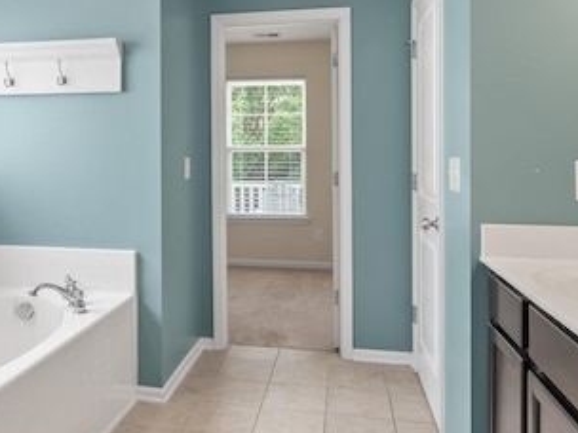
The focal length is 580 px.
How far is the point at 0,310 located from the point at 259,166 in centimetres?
401

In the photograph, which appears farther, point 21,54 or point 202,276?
point 202,276

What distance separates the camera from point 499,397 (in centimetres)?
190

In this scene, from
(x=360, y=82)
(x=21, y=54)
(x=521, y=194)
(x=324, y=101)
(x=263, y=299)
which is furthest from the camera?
(x=324, y=101)

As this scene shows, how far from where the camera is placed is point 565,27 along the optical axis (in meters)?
1.90

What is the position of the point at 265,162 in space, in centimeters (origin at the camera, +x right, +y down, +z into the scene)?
(-29, -61, 640)

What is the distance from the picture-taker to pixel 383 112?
3560 mm

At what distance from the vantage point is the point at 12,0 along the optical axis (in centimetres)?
278

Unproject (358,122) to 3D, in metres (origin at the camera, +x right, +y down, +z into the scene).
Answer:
(0.40, -0.58, 3.58)

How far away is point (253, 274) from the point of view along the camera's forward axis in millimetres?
6093

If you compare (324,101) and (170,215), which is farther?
(324,101)

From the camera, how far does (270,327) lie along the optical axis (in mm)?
4287

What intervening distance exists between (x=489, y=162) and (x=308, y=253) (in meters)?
4.46

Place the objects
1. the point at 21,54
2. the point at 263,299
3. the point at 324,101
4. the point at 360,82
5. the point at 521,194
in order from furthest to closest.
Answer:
the point at 324,101 → the point at 263,299 → the point at 360,82 → the point at 21,54 → the point at 521,194

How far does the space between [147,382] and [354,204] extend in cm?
161

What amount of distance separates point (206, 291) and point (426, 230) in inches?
56.8

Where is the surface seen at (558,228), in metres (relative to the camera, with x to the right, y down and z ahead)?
(0.82, 0.03, 1.96)

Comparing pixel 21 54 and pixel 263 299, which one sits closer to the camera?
pixel 21 54

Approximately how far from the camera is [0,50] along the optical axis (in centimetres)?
272

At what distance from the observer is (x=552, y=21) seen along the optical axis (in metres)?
1.90

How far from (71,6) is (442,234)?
6.83ft

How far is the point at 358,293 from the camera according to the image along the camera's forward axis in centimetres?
368

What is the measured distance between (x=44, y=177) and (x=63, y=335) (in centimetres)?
100
